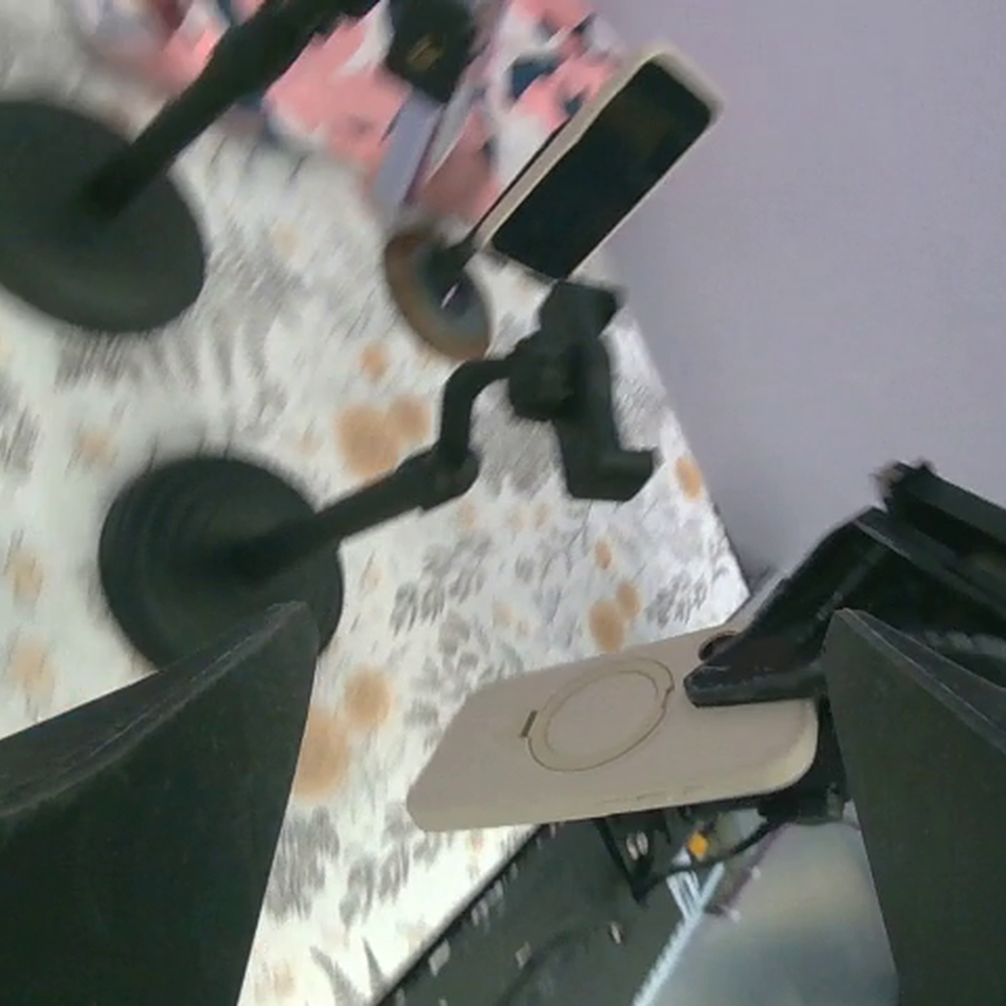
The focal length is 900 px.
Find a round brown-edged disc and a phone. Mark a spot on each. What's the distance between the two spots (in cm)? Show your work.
Round brown-edged disc: pixel (443, 313), depth ≈ 57.7 cm
Phone: pixel (640, 124), depth ≈ 49.8 cm
Offset in the image plane ≈ 15.0 cm
Depth offset = 57.7 - 49.8 = 7.9 cm
Total distance = √(offset in the image plane² + depth offset²) = √(15.0² + 7.9²) = 17.0 cm
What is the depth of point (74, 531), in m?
0.36
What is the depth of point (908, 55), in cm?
71.4
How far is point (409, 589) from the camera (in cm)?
49.0
